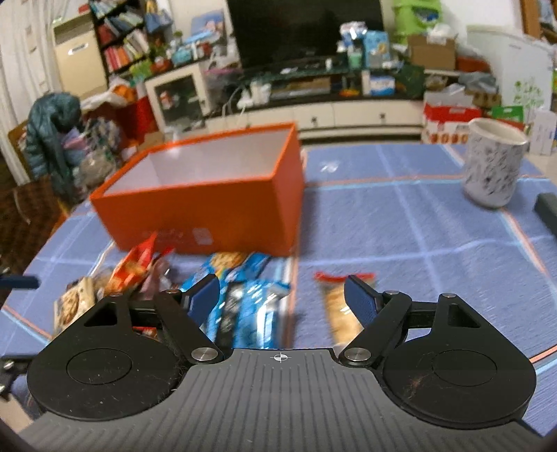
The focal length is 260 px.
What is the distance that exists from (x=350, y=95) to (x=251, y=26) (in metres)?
0.832

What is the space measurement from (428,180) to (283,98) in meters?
1.269

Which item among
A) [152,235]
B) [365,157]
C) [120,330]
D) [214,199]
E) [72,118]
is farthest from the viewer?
[72,118]

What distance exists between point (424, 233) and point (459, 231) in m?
0.049

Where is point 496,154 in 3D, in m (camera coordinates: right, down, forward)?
(0.262, -0.079, 0.235)

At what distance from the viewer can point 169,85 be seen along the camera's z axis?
1546 mm

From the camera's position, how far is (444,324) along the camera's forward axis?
0.200 ft

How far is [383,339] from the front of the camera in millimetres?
61

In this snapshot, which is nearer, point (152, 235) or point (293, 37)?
point (152, 235)

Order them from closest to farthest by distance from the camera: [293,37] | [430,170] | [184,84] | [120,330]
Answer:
[120,330] → [430,170] → [293,37] → [184,84]

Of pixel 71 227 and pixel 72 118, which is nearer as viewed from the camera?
pixel 71 227

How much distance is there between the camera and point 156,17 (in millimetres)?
1392

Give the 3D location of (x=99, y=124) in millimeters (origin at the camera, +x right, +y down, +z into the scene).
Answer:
(-1129, -573, 1216)

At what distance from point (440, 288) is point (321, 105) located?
1.347m

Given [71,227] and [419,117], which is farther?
[419,117]

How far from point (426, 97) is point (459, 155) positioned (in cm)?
100.0

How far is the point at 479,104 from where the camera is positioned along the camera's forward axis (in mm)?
1093

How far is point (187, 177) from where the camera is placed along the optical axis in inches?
17.31

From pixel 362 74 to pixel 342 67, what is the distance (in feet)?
0.429

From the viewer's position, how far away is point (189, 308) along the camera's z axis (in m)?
0.096

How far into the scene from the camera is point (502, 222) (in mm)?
260

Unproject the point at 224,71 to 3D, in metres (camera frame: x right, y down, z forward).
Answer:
(-0.382, -0.937, 1.439)

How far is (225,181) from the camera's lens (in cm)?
23.9
